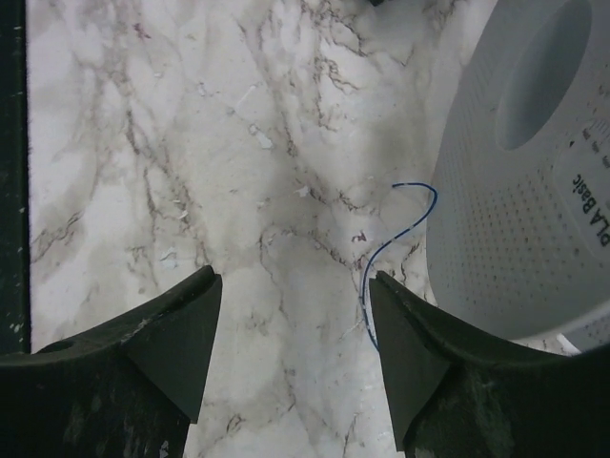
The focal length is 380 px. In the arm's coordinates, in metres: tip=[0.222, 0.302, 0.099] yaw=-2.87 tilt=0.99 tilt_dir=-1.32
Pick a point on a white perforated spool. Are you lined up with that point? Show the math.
White perforated spool: at (519, 252)
Going straight down, the gripper lands at: (296, 279)
Gap right in the picture ≈ 0.072 m
Gap up in the picture ≈ 0.008 m
Picture right, in the arm's axes = (cos(yaw), sin(yaw)) = (cos(-2.87), sin(-2.87)) = (-0.963, -0.268)
Picture up, in the arm's axes = (-sin(yaw), cos(yaw)) = (0.268, -0.963)
Move = gap right * picture right + gap up * picture up = 0.072 * (-0.963, -0.268) + 0.008 * (0.268, -0.963) = (-0.067, -0.027) m
New position = tip + move = (0.222, 0.302) + (-0.067, -0.027) = (0.155, 0.275) m
Distance to move = sqrt((-0.067)^2 + (-0.027)^2) = 0.072 m
Lined up (within 0.02 m)? 0.072 >= 0.02, so no
